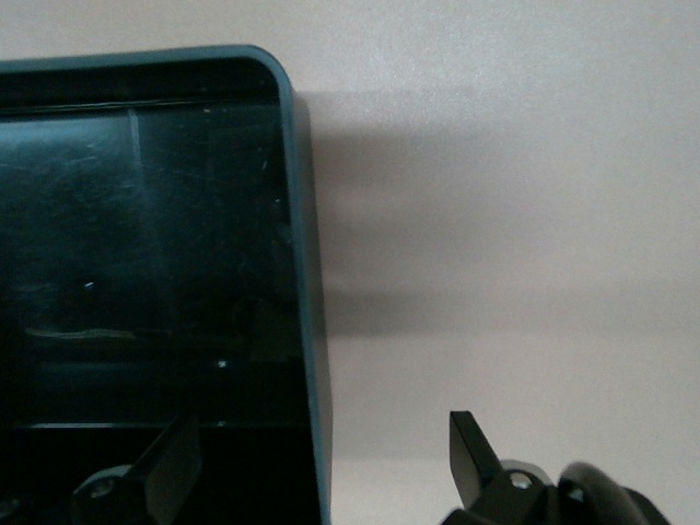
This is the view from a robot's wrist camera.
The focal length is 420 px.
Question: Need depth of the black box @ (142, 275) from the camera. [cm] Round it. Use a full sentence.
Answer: Along the camera's viewing axis, the black box @ (142, 275) is 27 centimetres out.

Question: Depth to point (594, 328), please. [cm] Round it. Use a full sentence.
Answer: In this image, the depth of point (594, 328) is roughly 27 centimetres.

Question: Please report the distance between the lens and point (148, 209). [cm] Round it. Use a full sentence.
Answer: Point (148, 209) is at a depth of 25 centimetres.

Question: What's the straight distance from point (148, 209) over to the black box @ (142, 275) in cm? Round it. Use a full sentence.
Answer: The real-world distance between point (148, 209) and the black box @ (142, 275) is approximately 4 centimetres.

